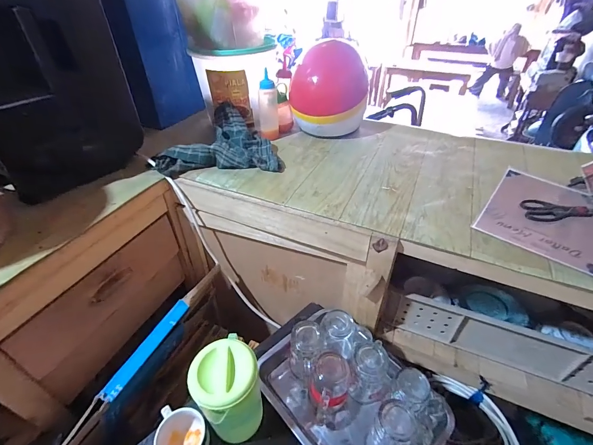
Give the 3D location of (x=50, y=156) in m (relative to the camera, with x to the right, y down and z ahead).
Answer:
(-0.553, -0.147, 0.692)

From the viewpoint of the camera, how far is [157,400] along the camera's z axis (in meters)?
0.804

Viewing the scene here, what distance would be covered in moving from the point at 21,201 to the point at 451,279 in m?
1.043

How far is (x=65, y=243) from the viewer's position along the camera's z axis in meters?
0.602

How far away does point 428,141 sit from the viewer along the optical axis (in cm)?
93.2

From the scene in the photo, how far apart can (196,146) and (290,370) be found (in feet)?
1.955

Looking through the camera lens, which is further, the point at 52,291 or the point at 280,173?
the point at 280,173

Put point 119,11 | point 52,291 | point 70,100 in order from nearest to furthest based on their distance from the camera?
point 52,291 < point 70,100 < point 119,11

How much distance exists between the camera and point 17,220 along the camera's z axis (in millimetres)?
640

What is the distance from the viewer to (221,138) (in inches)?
32.38

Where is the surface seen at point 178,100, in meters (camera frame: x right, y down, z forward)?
(-0.441, -0.452, 1.145)

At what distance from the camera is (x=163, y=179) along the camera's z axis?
779mm

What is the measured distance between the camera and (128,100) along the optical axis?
762 mm

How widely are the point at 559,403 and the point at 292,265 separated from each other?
0.677 meters

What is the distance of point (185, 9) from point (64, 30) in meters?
0.307

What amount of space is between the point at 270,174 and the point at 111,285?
0.453 meters

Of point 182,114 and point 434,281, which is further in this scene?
point 182,114

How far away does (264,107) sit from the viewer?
2.976 ft

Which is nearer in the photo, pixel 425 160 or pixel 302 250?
pixel 302 250

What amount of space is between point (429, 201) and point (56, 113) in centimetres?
84.2

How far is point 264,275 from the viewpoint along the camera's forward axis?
878 millimetres

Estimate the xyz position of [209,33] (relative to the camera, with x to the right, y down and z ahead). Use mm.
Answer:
(-229, -494, 805)

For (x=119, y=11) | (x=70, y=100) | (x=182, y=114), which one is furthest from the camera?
(x=182, y=114)
